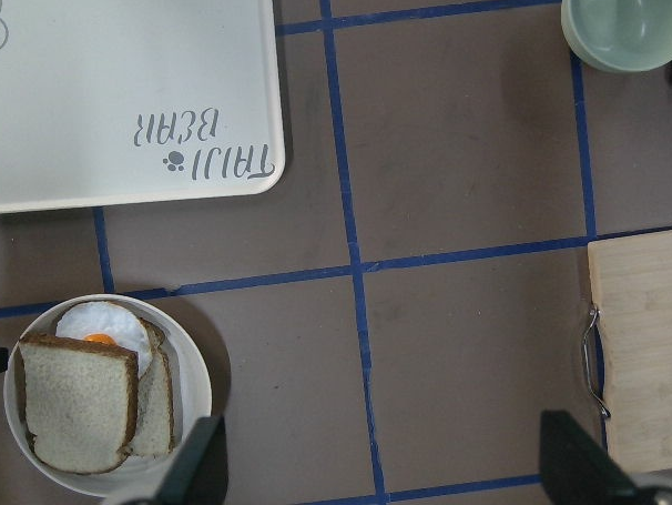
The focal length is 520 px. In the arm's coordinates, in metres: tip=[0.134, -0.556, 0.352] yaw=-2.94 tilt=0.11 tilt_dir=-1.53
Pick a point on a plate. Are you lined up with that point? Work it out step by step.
Plate: at (187, 366)
Spot straight below the gripper: (349, 294)
Gap right in the image ≈ -0.163 m
Gap up in the image ≈ -0.067 m
Image right, in the arm's axes = (cos(yaw), sin(yaw)) = (cos(-2.94), sin(-2.94)) = (-0.980, -0.200)
Image up, in the arm's axes = (-sin(yaw), cos(yaw)) = (0.200, -0.980)
Move = gap right × image right + gap up × image up = -0.163 × (-0.980, -0.200) + (-0.067) × (0.200, -0.980) = (0.146, 0.098) m
Goal = tip + move = (0.134, -0.556) + (0.146, 0.098) = (0.280, -0.458) m
Length of the move = √(0.146² + 0.098²) = 0.176 m
Lined up (within 0.02 m)? 0.176 ≥ 0.02, so no
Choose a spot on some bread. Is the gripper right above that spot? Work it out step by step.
Bread: at (79, 383)
Spot straight below the gripper: (349, 294)
Gap right in the image ≈ -0.252 m
Gap up in the image ≈ -0.071 m
Image right, in the arm's axes = (cos(yaw), sin(yaw)) = (cos(-2.94), sin(-2.94)) = (-0.980, -0.200)
Image up, in the arm's axes = (-sin(yaw), cos(yaw)) = (0.200, -0.980)
Move = gap right × image right + gap up × image up = -0.252 × (-0.980, -0.200) + (-0.071) × (0.200, -0.980) = (0.233, 0.120) m
Goal = tip + move = (0.134, -0.556) + (0.233, 0.120) = (0.367, -0.436) m
Length of the move = √(0.233² + 0.120²) = 0.262 m
Lined up (within 0.02 m)? 0.262 ≥ 0.02, so no
